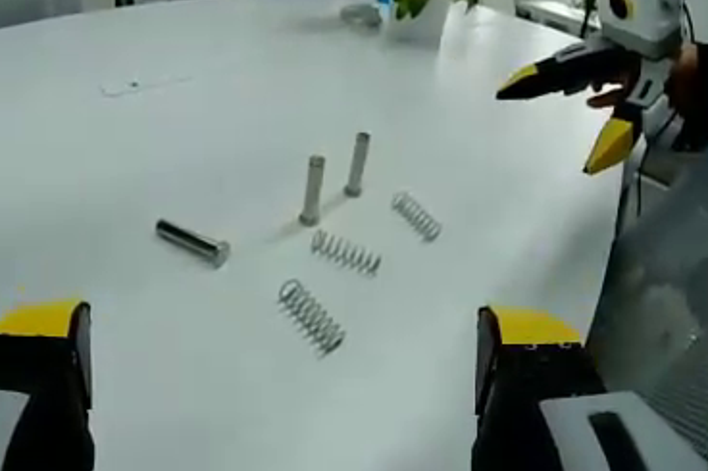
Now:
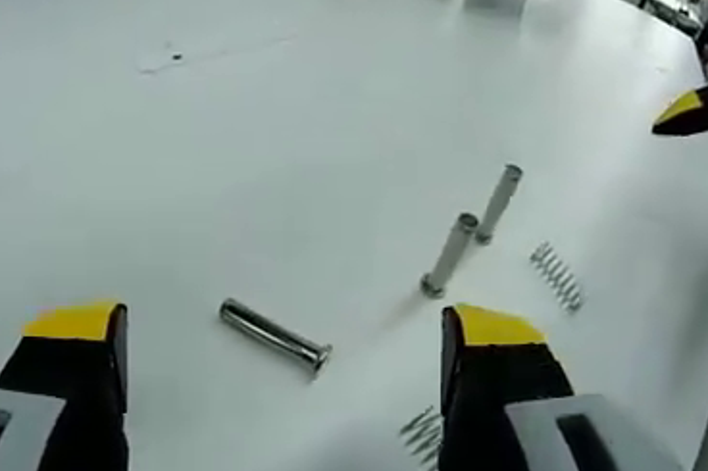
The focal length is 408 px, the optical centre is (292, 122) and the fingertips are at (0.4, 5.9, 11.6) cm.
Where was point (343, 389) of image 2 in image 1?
[236, 274]
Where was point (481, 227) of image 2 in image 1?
[349, 184]
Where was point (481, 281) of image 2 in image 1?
[349, 221]
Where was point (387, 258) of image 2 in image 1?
[277, 204]
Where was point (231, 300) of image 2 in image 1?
[162, 220]
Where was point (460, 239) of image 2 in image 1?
[315, 174]
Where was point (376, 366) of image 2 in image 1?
[261, 263]
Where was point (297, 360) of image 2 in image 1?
[203, 253]
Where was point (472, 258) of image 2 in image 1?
[342, 204]
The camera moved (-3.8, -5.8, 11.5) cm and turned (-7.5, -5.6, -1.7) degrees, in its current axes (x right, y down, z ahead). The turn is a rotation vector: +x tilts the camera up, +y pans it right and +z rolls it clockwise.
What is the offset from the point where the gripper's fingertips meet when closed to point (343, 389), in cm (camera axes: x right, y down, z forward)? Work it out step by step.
In image 1: (236, 274)
Lens distortion: too large to triangulate
Depth by eye ~ 16.2 cm
Right of the camera ~ 2.4 cm
Down from the camera ~ 12.7 cm
Offset = (right, down, depth) - fingertips = (2.4, 12.7, 16.2) - (0.4, 5.9, 11.6) = (2.0, 6.8, 4.6) cm
Between the fingers? no
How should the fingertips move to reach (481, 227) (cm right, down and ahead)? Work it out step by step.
In image 1: (349, 184)
Lens distortion: too large to triangulate
Depth by eye ~ 24.0 cm
Right of the camera ~ 12.4 cm
Down from the camera ~ 6.9 cm
Offset = (right, down, depth) - fingertips = (12.4, 6.9, 24.0) - (0.4, 5.9, 11.6) = (12.0, 1.0, 12.4) cm
Between the fingers? no
